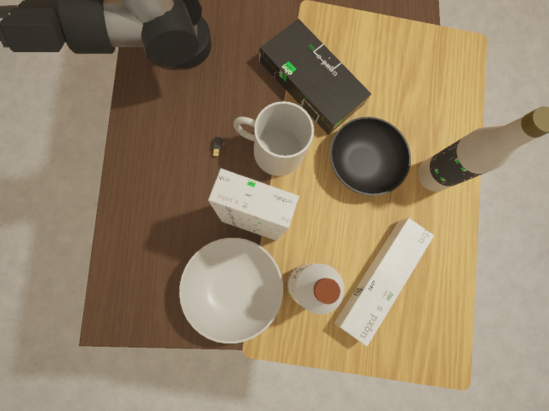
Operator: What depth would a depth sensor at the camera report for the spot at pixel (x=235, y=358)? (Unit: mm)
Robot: Somewhere near 1398 mm.
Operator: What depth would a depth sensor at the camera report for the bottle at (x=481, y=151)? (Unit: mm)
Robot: Somewhere near 445 mm.
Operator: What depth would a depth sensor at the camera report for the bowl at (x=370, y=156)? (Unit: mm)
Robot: Somewhere near 594 mm.
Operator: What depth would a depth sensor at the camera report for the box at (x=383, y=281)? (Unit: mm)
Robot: Somewhere near 523 mm.
